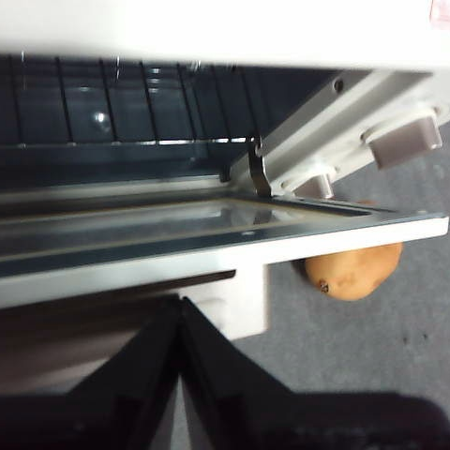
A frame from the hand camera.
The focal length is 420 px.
In this image, is the potato at (346, 276) less than 10 cm from the tips of the fingers? Answer in JSON.
Answer: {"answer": false}
